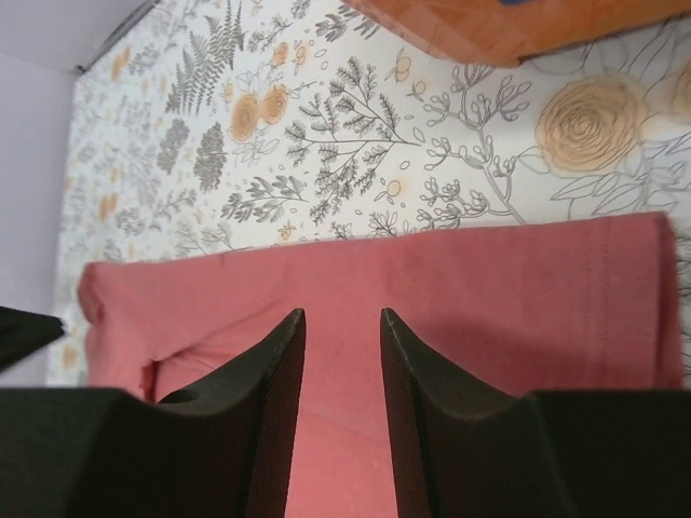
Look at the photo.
Operator: Depth to the surface at <281, 324>, please. Round it.
Robot: The depth is 5 in.
Operator: Which of the surface at <322, 301> or the surface at <603, 263> is the shorter distance from the camera?
Robot: Pretty sure it's the surface at <603, 263>.
Operator: How far does the surface at <306, 260> lie from the point of view of this shot? Round it.
Robot: Its depth is about 10 in.
Operator: I'm trying to figure out if the surface at <69, 158> or the surface at <288, 100> is closer to the camera. Which?
Robot: The nearer one is the surface at <288, 100>.
Operator: What distance is the surface at <179, 256> from the camera at? Round it.
Robot: Close to 16 in.
Operator: How far do you reckon the surface at <69, 158> is from the surface at <288, 100>? Round it.
Robot: ~25 in
